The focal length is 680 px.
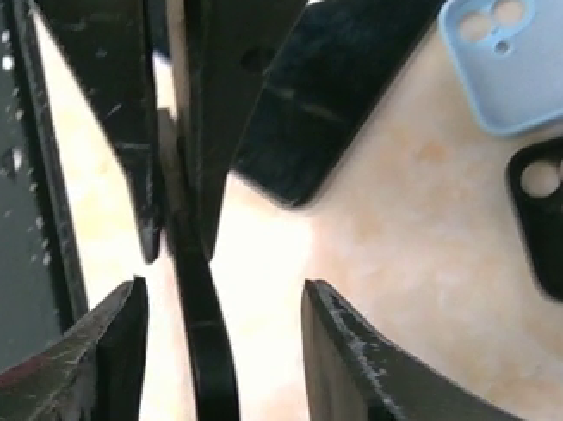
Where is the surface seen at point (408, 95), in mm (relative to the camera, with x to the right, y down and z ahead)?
(64, -59, 348)

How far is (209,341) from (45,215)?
0.31m

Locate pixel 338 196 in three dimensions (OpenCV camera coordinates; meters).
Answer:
(0.029, -0.007, 0.353)

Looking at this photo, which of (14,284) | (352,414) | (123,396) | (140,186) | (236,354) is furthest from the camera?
(14,284)

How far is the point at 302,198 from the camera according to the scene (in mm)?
349

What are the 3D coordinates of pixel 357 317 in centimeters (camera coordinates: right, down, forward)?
(1.3, 1.9, 12.2)

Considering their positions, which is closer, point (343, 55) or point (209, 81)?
point (209, 81)

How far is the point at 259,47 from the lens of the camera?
0.14 metres

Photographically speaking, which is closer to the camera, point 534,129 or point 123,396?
point 123,396

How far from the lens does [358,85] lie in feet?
1.14

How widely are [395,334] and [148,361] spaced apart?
137 millimetres

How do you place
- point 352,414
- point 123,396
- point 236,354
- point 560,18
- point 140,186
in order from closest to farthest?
1. point 352,414
2. point 123,396
3. point 140,186
4. point 560,18
5. point 236,354

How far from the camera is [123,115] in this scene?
15.1 cm

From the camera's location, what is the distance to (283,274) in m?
0.36

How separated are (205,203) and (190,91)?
36mm

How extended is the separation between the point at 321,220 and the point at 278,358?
0.08 metres

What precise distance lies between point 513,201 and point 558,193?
0.79 inches

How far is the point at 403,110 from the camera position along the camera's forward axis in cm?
34.7

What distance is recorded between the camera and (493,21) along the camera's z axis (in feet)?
1.10

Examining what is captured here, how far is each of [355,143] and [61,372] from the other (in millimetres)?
275

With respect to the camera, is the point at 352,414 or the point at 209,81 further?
the point at 209,81

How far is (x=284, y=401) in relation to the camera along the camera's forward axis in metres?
0.35

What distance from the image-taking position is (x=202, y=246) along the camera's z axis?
0.492 ft
